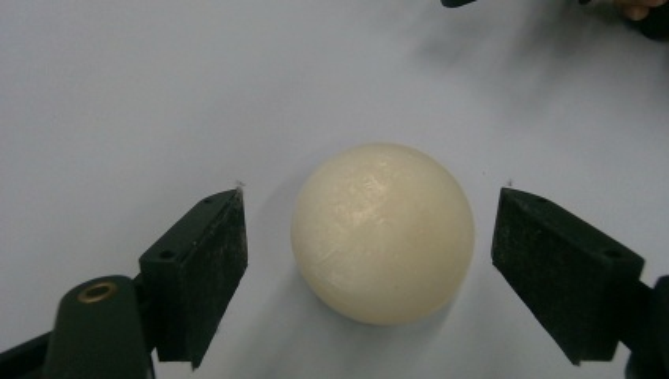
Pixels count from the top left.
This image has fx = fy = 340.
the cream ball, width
Maybe 6.1 cm.
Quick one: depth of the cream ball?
The depth is 11.2 cm.
